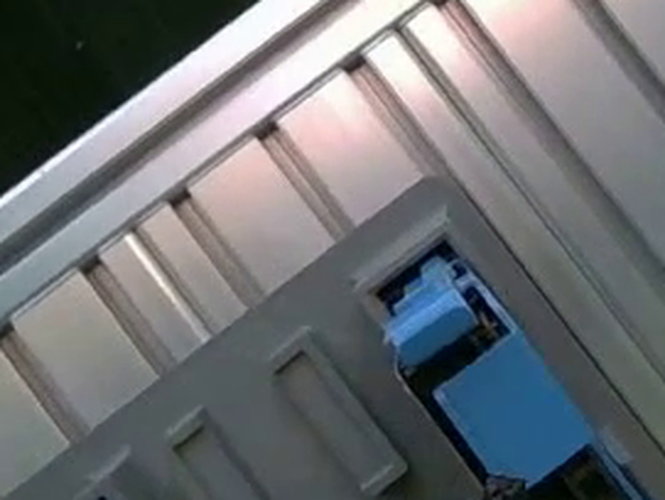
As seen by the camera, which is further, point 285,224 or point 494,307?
point 285,224

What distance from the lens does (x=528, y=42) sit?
0.339 metres

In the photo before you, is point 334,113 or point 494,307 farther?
point 334,113

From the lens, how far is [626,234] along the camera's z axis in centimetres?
34.3

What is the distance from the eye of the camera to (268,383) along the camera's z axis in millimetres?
345

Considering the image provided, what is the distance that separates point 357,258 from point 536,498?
15.7 cm

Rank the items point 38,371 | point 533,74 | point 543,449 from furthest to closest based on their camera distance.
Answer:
point 38,371 → point 533,74 → point 543,449

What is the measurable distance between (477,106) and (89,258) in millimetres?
149

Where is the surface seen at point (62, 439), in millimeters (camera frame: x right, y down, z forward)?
(-95, 66, 361)

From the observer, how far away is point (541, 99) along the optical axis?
34.0 centimetres

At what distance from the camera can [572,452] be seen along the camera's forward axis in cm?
19.1

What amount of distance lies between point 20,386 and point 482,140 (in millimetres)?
186

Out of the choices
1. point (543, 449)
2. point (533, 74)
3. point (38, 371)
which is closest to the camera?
point (543, 449)

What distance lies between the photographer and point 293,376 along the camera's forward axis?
338 millimetres

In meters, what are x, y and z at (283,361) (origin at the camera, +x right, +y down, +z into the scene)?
(-0.016, 0.037, 0.335)

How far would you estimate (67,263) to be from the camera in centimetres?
35.7

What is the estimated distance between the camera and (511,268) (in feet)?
1.117

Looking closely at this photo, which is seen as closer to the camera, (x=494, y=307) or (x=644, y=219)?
(x=494, y=307)

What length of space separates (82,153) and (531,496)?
221mm

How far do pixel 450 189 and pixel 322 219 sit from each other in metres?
0.047

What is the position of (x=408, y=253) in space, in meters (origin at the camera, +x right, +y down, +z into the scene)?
(0.024, 0.001, 0.307)

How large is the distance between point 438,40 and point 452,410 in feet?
0.610

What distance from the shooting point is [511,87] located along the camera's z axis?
1.125ft
